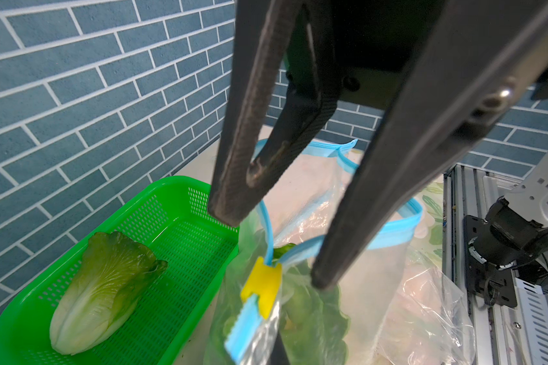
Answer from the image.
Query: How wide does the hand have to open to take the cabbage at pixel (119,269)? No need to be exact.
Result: ~10 centimetres
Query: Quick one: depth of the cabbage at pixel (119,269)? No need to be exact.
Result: ~34 centimetres
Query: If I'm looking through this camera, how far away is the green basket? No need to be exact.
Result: ~50 centimetres
